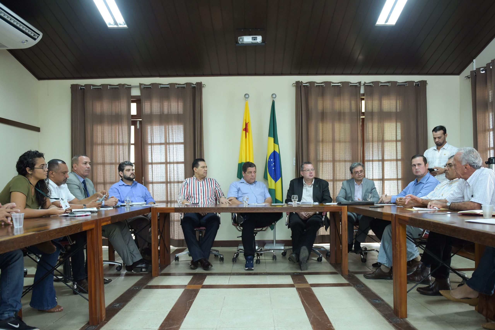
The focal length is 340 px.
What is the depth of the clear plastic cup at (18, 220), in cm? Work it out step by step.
Opposite edges: (17, 212), (17, 228)
Real size ≈ 7.7 cm
Size in pixels = 228 - 212 = 16 px
Depth = focal length · real size / size in pixels = 340 · 7.7 / 16 = 163.6 cm
